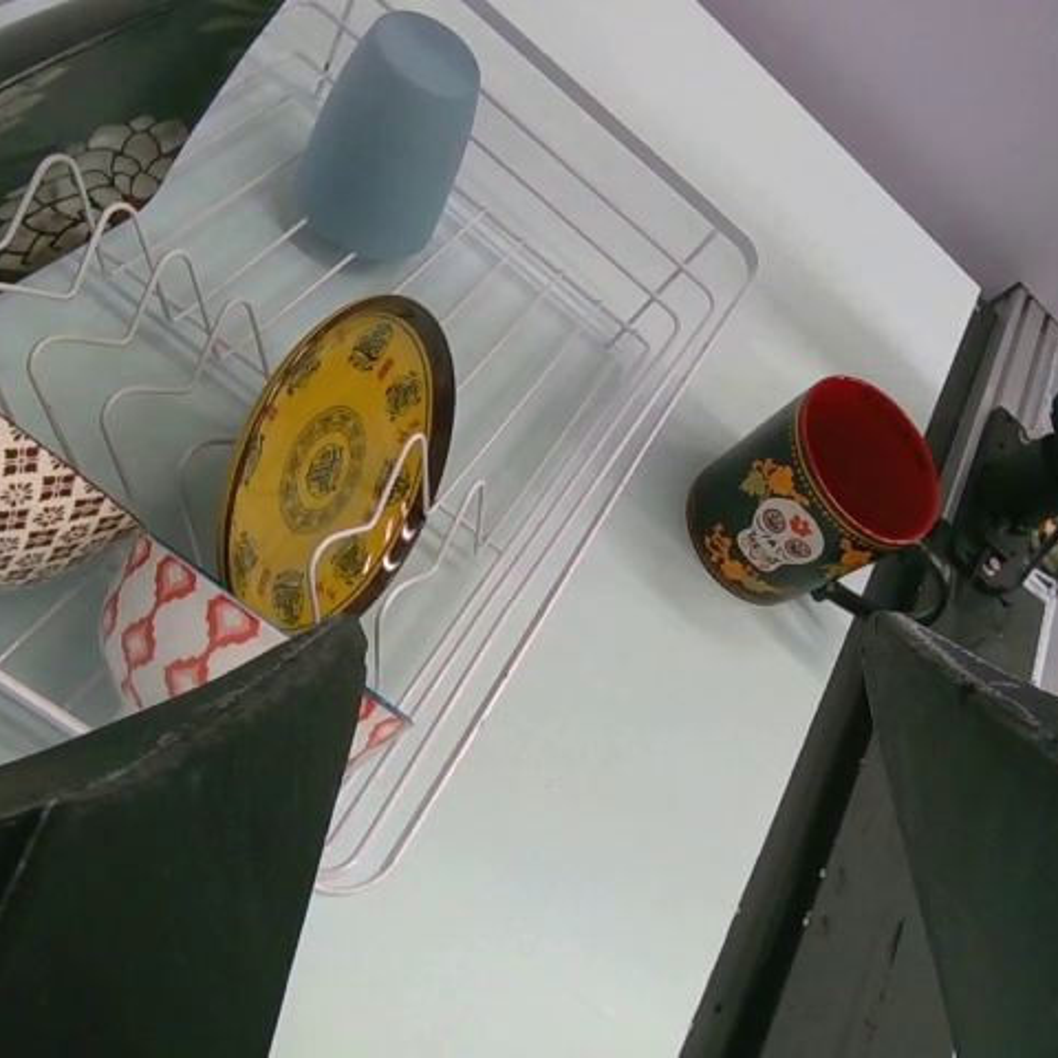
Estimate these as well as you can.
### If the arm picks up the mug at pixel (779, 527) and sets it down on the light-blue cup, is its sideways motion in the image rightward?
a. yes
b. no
b

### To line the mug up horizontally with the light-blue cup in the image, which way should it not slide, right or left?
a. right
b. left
a

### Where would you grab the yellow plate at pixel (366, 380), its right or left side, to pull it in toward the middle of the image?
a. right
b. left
a

